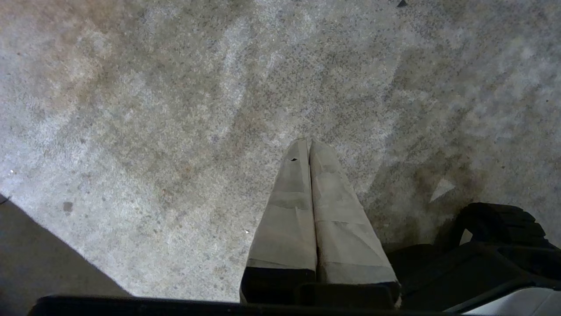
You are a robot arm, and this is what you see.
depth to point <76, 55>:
45.7 cm
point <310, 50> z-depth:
44.1 cm
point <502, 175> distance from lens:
48.2 cm
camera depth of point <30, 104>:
48.2 cm
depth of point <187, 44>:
44.5 cm
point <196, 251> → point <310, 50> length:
41.6 cm
